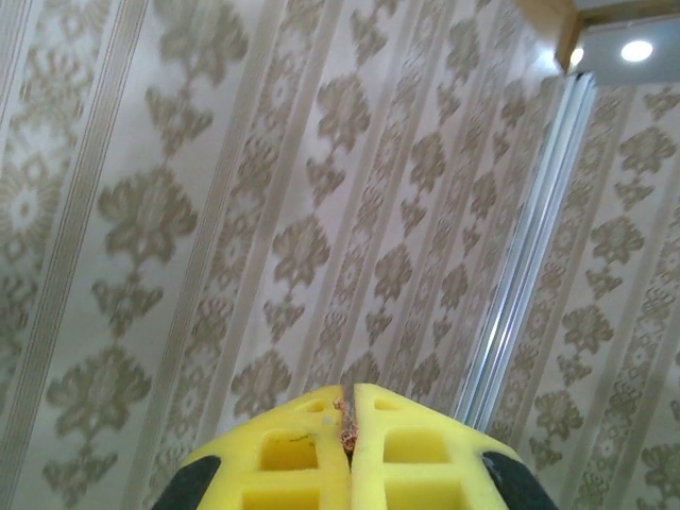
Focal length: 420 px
**the depth at the spot at pixel 389,339? No need to be exact.**
Approximately 20 inches.

**What's the distance from my viewpoint to the spot at pixel 102,463? No need to be exact.**
Approximately 12 inches.

**How far into the scene is the spot at pixel 471,26, counting from the camera? No need to be exact.**
Approximately 19 inches.

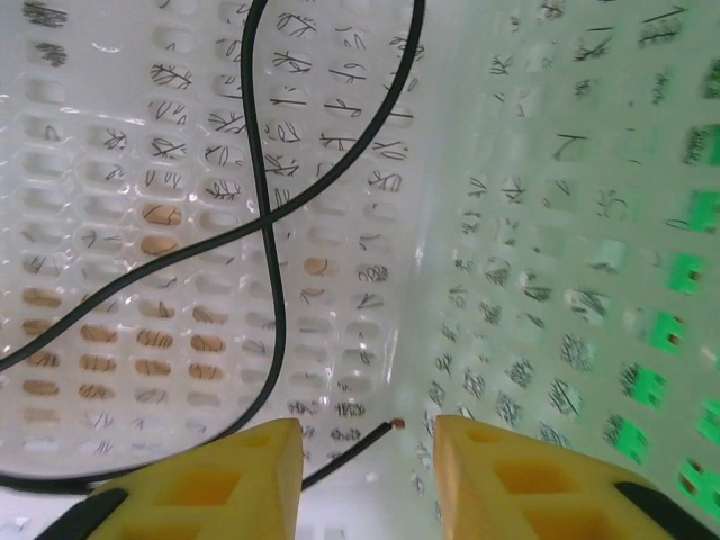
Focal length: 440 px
**the depth at the spot at pixel 266,452? No need to be exact.**
Approximately 3 inches.

**What's the distance from my viewpoint to the spot at pixel 360,55? No need to be exact.**
Approximately 5 inches.

**How far into the scene is the spot at pixel 325,135, counting from the camera? No need to be exact.**
Approximately 5 inches.

